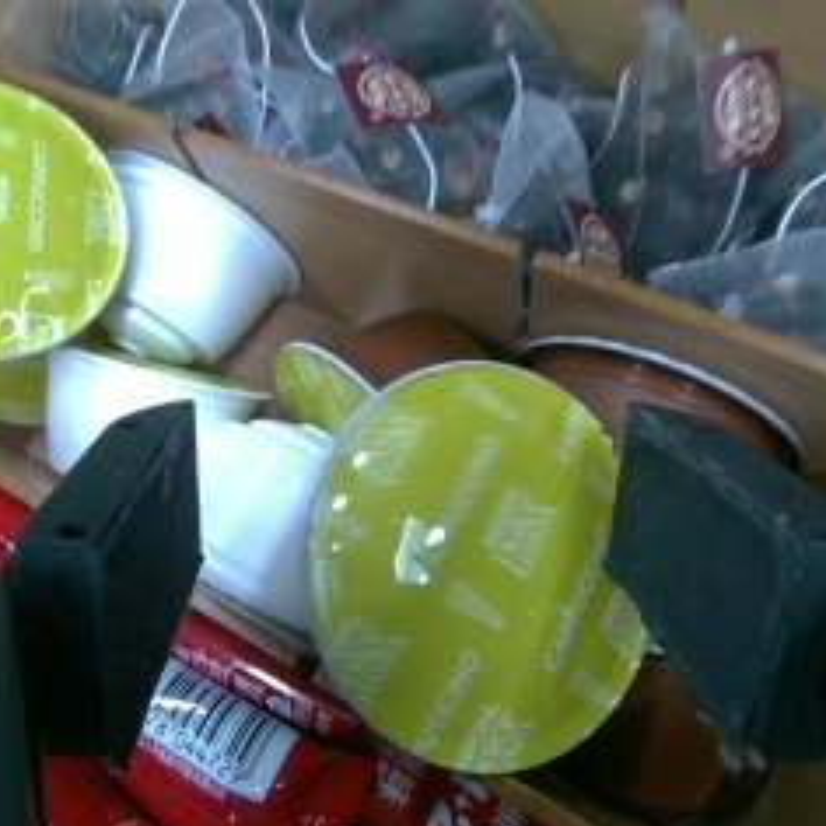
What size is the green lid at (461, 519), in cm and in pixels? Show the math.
Physical size ≈ 5.3 cm
Edges: (434, 364), (505, 771)
Size in the image = sqrt((505 - 434)^2 + (771 - 364)^2) = 413 px
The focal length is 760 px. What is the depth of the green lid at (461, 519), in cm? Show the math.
Distance = focal length * physical size / size in the image = 760 * 5.3 / 413 = 9.8 cm
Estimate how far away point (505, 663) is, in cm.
9.7
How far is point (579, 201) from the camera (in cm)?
13.8
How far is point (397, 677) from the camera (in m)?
0.09
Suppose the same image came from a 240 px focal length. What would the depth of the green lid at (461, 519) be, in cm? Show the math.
Distance = focal length * physical size / size in the image = 240 * 5.3 / 413 = 3.1 cm
